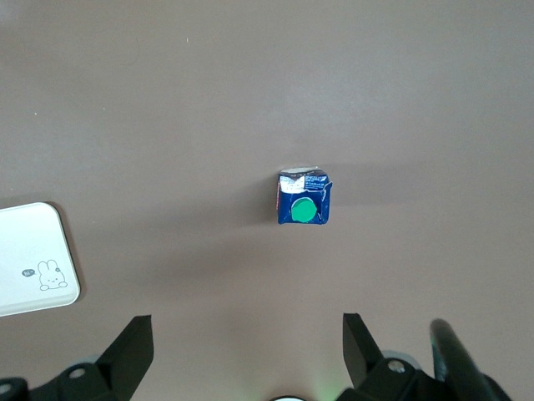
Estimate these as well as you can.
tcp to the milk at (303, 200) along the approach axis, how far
26.4 centimeters
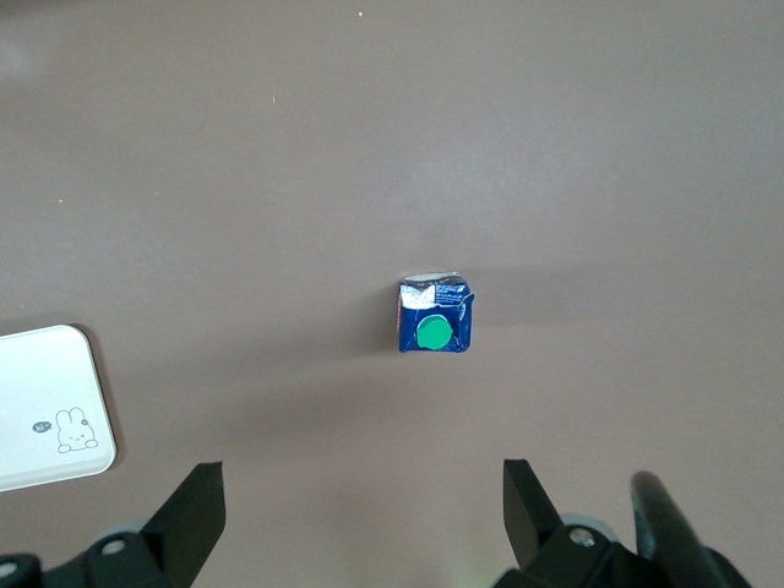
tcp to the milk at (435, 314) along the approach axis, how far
28.9 centimeters
